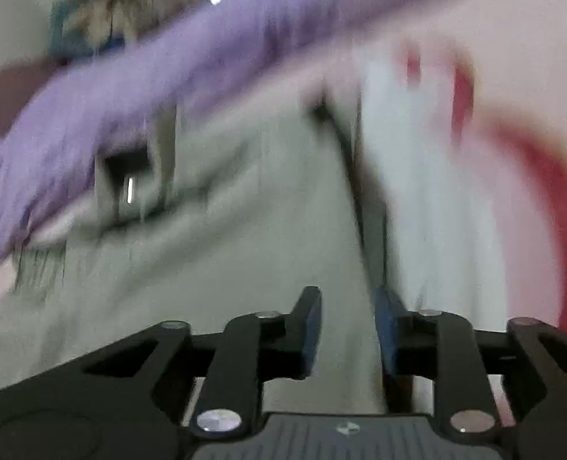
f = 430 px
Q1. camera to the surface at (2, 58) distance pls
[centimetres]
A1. 194.4 cm, roughly.

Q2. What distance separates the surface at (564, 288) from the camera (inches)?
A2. 6.5 in or so.

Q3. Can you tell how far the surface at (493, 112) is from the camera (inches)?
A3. It's about 10.7 in away.

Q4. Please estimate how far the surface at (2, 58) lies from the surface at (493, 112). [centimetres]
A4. Somewhere around 259.1 cm.

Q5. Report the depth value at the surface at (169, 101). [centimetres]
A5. Roughly 64.4 cm.

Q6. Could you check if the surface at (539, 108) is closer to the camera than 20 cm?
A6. No.

